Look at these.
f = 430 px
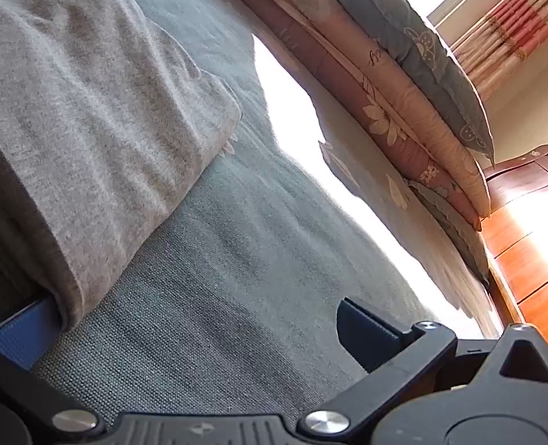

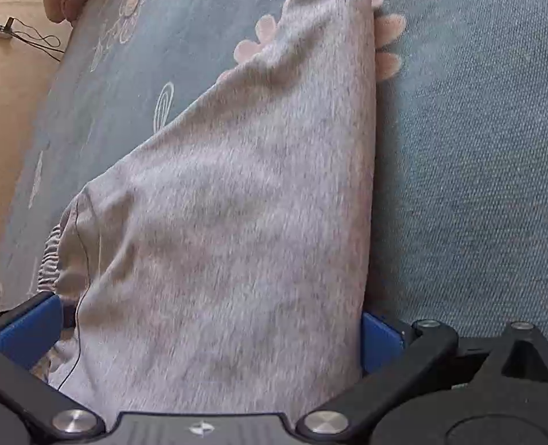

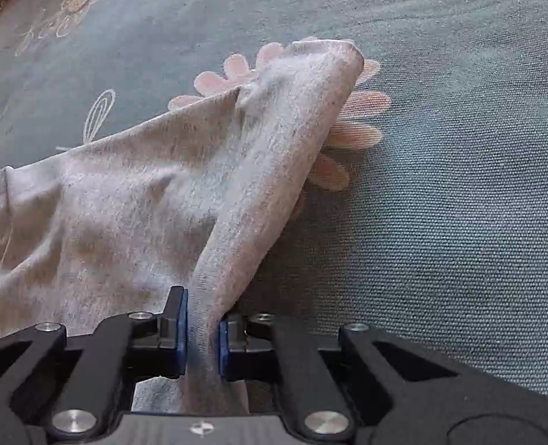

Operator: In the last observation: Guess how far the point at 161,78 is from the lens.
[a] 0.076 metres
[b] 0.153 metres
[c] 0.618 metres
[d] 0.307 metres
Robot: [d] 0.307 metres
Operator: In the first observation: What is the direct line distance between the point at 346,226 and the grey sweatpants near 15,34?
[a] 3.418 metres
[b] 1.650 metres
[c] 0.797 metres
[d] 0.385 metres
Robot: [d] 0.385 metres
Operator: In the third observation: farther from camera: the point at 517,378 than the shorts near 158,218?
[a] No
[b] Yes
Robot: [a] No
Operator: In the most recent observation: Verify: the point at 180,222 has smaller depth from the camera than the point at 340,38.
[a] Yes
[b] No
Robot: [a] Yes
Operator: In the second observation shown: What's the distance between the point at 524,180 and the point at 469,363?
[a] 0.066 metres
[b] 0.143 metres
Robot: [a] 0.066 metres
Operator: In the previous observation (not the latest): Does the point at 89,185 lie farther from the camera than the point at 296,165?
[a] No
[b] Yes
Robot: [b] Yes
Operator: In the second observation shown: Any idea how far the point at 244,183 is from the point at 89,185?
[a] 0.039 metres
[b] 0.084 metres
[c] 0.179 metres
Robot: [c] 0.179 metres
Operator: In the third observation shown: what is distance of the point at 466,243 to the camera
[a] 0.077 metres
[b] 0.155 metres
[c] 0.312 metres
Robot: [b] 0.155 metres
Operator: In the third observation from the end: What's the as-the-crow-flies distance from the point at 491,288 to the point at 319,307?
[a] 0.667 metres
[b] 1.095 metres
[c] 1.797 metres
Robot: [b] 1.095 metres
